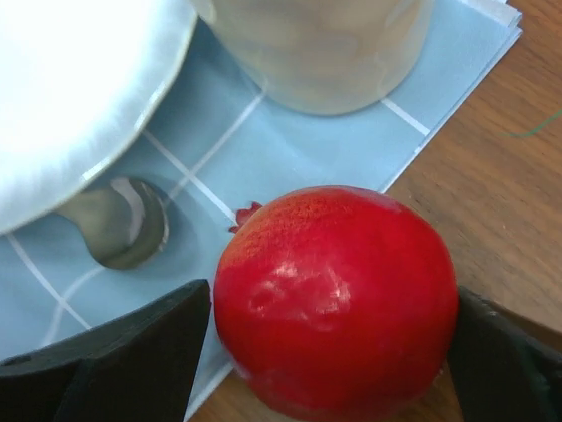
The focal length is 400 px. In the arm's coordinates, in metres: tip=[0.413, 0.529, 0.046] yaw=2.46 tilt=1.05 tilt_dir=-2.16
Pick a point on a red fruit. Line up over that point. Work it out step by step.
Red fruit: pixel (336, 293)
Where the gripper would land: (321, 286)
Offset right in the image ≈ 0.012 m
Offset up in the image ≈ -0.003 m
Image right, in the arm's axes = (cos(yaw), sin(yaw)) = (cos(2.46), sin(2.46)) = (-0.777, 0.630)
Image up, in the arm's axes = (-sin(yaw), cos(yaw)) = (-0.630, -0.777)
Move = offset right × image right + offset up × image up = 0.012 × (-0.777, 0.630) + (-0.003) × (-0.630, -0.777) = (-0.007, 0.010) m
New position = tip + move = (0.413, 0.529) + (-0.007, 0.010) = (0.406, 0.539) m
Length of the move = √((-0.007)² + 0.010²) = 0.012 m
Lined up before moving (within 0.02 m)? 0.012 < 0.02, so yes
